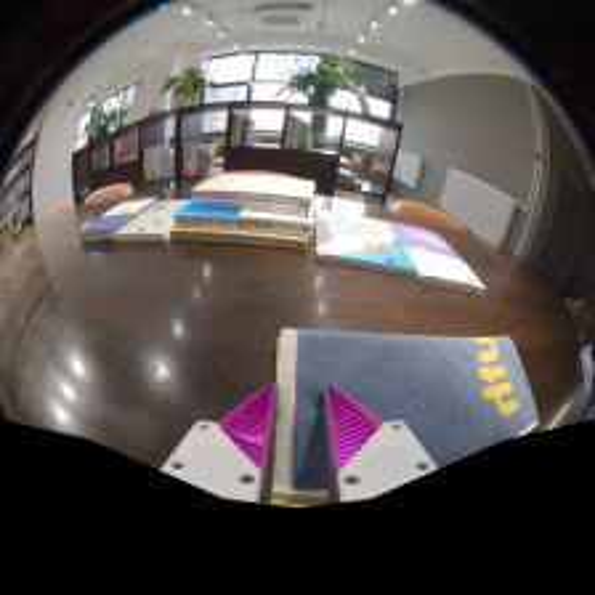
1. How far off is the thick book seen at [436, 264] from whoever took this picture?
40.4 cm
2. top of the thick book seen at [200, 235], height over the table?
1.9 cm
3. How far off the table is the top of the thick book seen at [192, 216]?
5.2 cm
